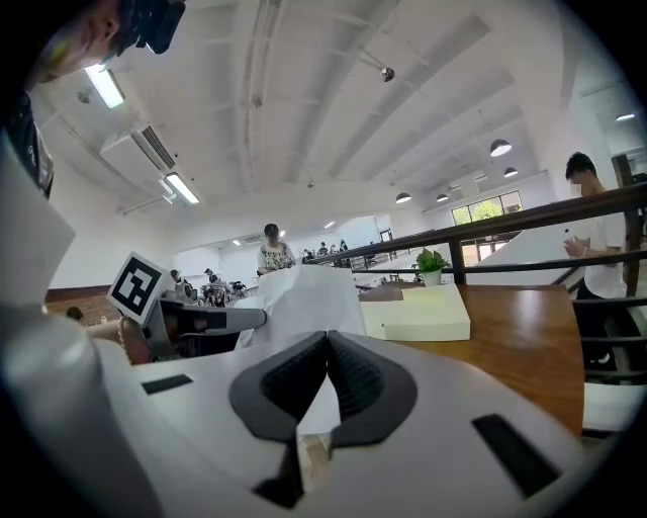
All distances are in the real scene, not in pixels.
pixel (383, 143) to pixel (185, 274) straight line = 6.71 meters
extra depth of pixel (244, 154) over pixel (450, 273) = 1.75 meters
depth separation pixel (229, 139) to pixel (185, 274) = 1.66 meters
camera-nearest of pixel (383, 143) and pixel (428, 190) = Pixel (383, 143)
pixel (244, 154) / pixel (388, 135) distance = 3.25 meters
